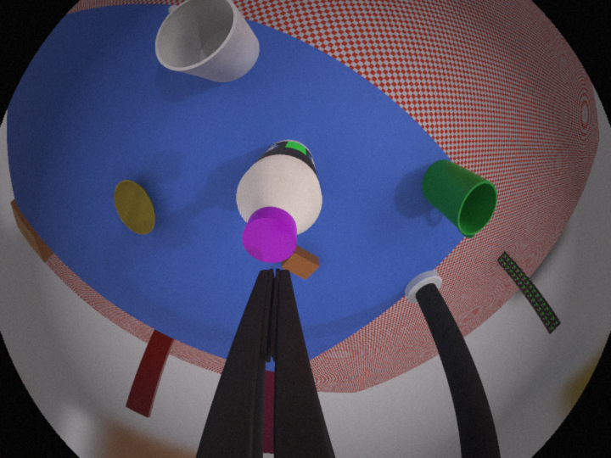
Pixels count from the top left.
(1) Where along the depth axis is the block located at <301, 263>, counting from the camera?
a. 21 cm
b. 9 cm
c. 13 cm
d. 31 cm
Solution: d.
(2) From the camera's point of view, which is nearer: the bottle located at <282, 192> or the bowl located at <134, 207>?
a. the bowl
b. the bottle
Solution: b.
(3) Work out how far the mug located at <207, 41> is from the camera's viewpoint.
a. 15 cm
b. 28 cm
c. 54 cm
Solution: a.
(4) Please tell me the depth of the point at <479, 234> as seen from the camera.
a. 88 cm
b. 135 cm
c. 208 cm
d. 57 cm
Solution: b.
